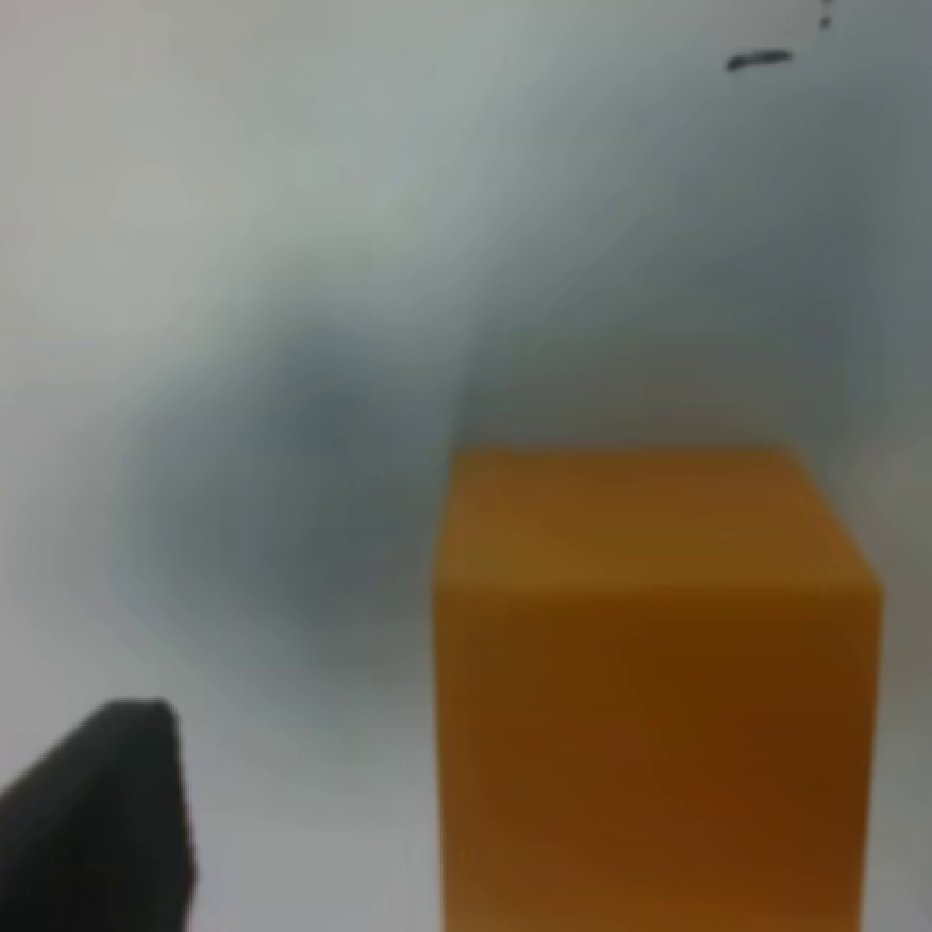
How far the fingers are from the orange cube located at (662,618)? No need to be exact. It measures 2 centimetres.
